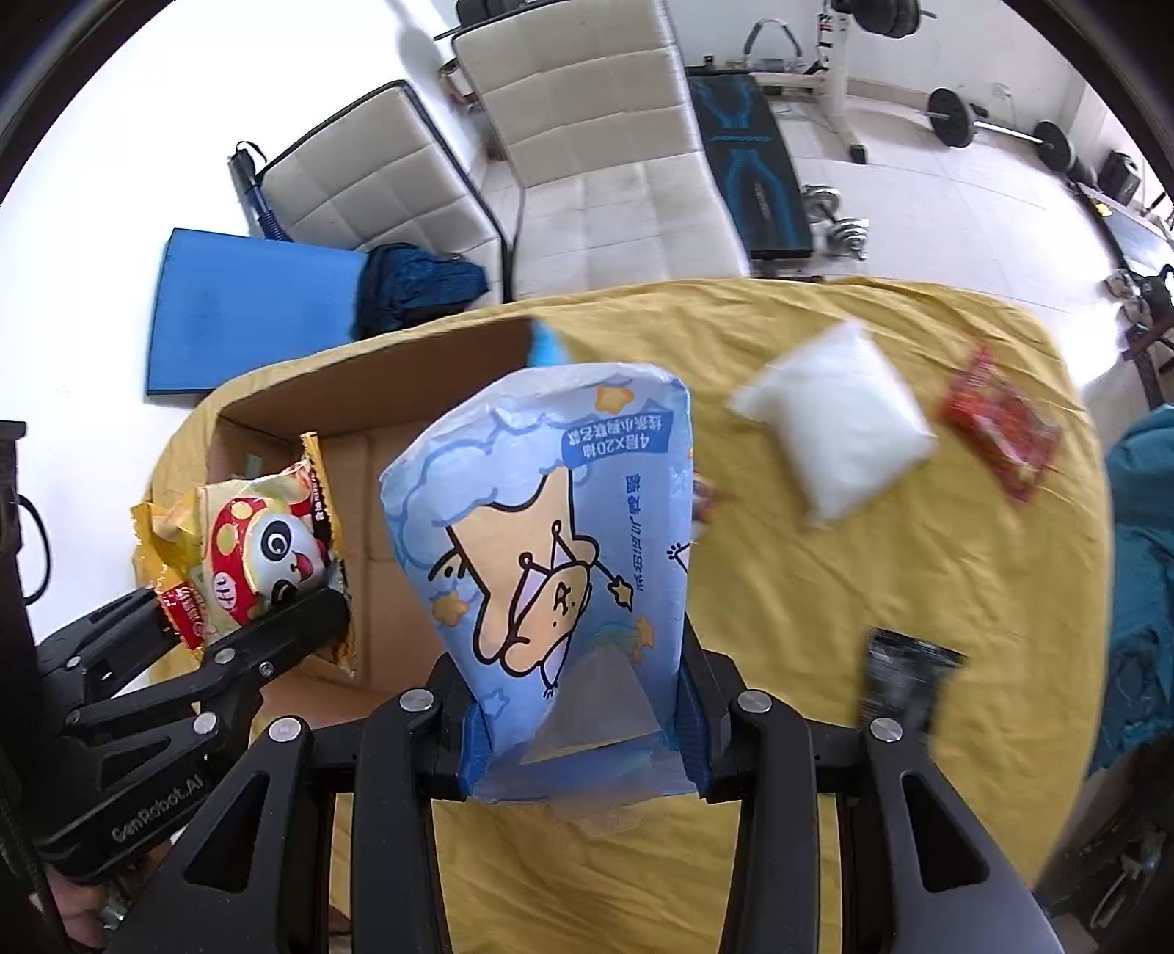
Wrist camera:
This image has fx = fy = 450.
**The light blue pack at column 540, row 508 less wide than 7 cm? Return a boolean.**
true

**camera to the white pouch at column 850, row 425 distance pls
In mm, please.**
239 mm

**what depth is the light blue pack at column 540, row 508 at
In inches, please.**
3.5 in

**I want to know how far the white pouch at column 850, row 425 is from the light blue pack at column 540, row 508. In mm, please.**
233 mm

